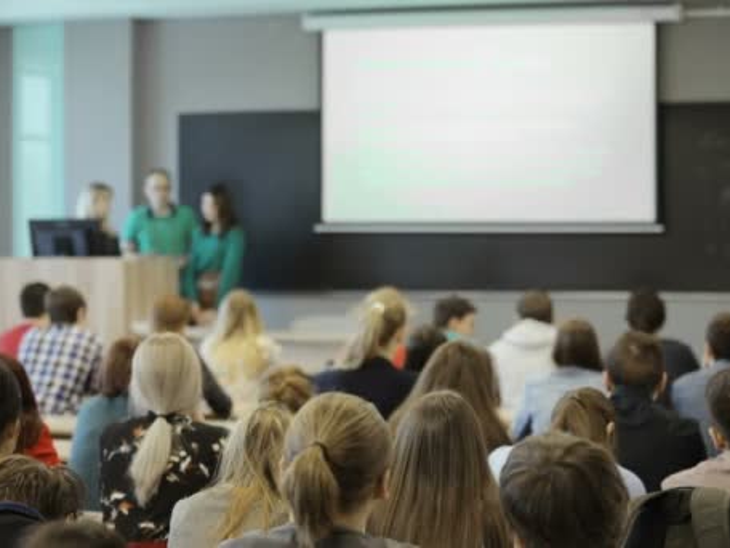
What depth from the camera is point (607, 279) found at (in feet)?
28.8

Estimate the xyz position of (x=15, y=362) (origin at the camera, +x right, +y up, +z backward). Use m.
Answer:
(-0.97, -0.25, -3.62)

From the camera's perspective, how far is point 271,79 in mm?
9238

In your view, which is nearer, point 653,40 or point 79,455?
point 79,455

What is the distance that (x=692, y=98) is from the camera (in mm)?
8560

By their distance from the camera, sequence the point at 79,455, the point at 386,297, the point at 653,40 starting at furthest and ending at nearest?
the point at 653,40 → the point at 386,297 → the point at 79,455

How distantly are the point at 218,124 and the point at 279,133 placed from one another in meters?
0.47

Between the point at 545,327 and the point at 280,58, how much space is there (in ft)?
13.0

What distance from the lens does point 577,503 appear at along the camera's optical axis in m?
1.92

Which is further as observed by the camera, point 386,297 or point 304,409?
point 386,297

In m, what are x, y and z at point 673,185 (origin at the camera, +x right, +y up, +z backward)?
(2.05, 0.59, -8.60)

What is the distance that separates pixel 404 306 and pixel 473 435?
2807mm

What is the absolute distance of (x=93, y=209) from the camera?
28.0 feet

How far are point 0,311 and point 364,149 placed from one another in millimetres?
2694

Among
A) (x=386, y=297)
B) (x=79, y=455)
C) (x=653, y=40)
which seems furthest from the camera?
(x=653, y=40)

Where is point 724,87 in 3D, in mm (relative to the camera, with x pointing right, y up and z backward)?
(2369, 1229, -8535)

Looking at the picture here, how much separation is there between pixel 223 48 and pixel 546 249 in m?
2.74

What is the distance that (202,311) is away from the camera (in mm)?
8787

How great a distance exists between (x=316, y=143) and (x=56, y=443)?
449cm

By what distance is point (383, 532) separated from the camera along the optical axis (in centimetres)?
271

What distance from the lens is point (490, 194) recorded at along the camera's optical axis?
8.86 m

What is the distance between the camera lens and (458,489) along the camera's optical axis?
269cm

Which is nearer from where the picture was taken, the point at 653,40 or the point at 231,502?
the point at 231,502
